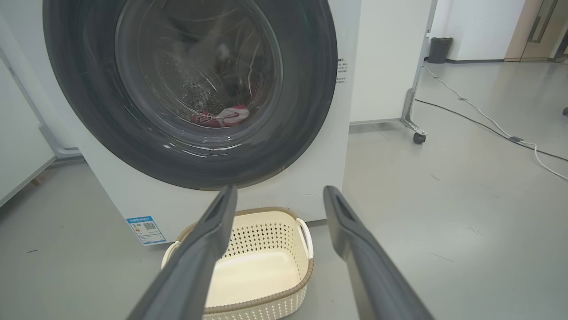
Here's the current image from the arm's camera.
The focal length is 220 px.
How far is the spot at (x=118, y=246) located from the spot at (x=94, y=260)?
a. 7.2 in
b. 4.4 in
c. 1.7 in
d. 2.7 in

d

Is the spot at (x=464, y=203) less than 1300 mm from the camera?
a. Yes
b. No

a

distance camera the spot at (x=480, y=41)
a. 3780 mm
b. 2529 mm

b

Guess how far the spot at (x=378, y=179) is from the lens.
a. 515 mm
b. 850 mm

b

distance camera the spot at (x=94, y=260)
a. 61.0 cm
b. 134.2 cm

a

